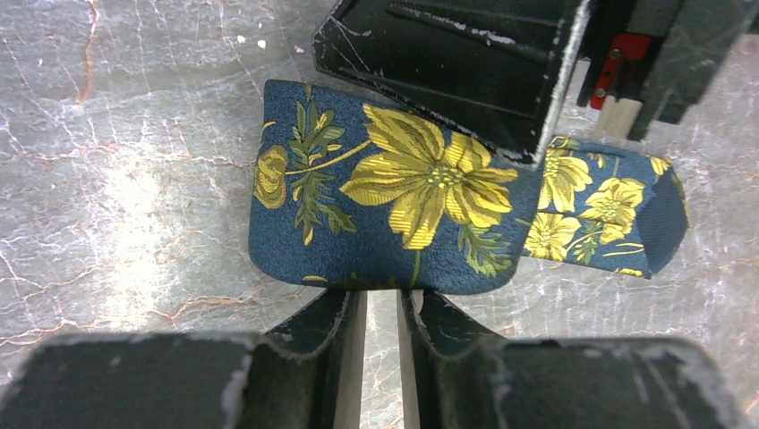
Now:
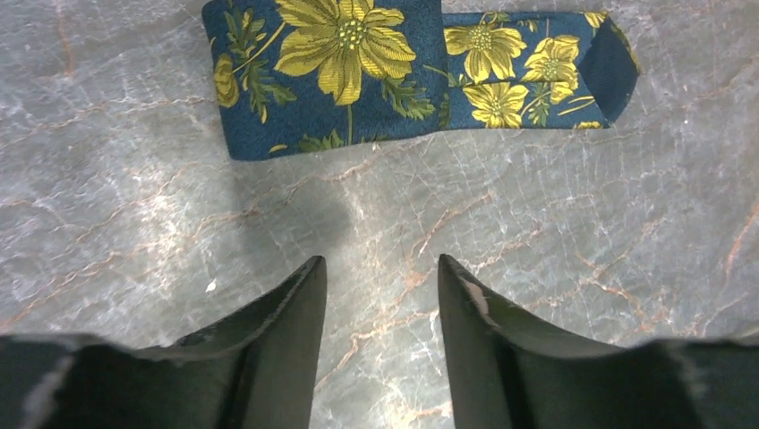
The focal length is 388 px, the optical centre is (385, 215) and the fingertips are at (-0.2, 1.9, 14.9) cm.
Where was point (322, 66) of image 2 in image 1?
[400, 200]
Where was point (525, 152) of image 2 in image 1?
[560, 286]
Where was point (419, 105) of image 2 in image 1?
[495, 261]
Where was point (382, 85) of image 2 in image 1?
[461, 231]
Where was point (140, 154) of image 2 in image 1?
[137, 210]
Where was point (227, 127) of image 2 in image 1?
[257, 228]
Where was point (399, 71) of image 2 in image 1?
[485, 221]
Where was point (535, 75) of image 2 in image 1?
[594, 214]
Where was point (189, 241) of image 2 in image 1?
[165, 322]
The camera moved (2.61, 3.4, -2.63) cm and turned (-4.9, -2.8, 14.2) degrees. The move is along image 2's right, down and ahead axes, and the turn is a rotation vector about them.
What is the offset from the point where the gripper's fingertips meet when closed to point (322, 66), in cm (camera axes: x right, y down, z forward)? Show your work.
In image 1: (400, 200)
Lens distortion: small
Corrected for the turn = (400, 200) rotated by (4.9, 2.8, -14.2) degrees = (411, 161)
Parallax in y = 161 - 66 = 95 px
Pixels from centre = 161 - 215 = -54 px
Depth = (focal length * move down - pixels from centre * move ahead) / parallax = (388 * 3.4 - (-54) * (-2.63)) / 95 = (1319.2 - 142.02) / 95 = 1177.18 / 95 = 12.4 cm
Right of the camera = (x - centre x) * depth / focal length = (322 - 385) * 12.4 / 388 = -2.0 cm
Down from the camera = (y - centre y) * depth / focal length = (66 - 215) * 12.4 / 388 = -4.8 cm
Offset = (right, down, depth) - fingertips = (-2.0, -4.8, 12.4) - (-0.2, 1.9, 14.9) = (-1.8, -6.7, -2.5) cm
Would the fingertips close on that exact spot? no
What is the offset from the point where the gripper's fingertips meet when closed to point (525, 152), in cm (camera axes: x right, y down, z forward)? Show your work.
In image 1: (560, 286)
Lens distortion: small
Corrected for the turn = (560, 286) rotated by (4.9, 2.8, -14.2) degrees = (590, 206)
Parallax in x = 590 - 525 = 65 px
Pixels from centre = 590 - 385 = 205 px
Depth = (focal length * move right - pixels from centre * move ahead) / parallax = (388 * 2.61 - 205 * (-2.63)) / 65 = (1012.68 - (-539.15)) / 65 = 1551.83 / 65 = 23.9 cm
Right of the camera = (x - centre x) * depth / focal length = (525 - 385) * 23.9 / 388 = 8.6 cm
Down from the camera = (y - centre y) * depth / focal length = (152 - 215) * 23.9 / 388 = -3.9 cm
Offset = (right, down, depth) - fingertips = (8.6, -3.9, 23.9) - (-0.2, 1.9, 14.9) = (8.8, -5.8, 9.0) cm
Would the fingertips close on that exact spot? no
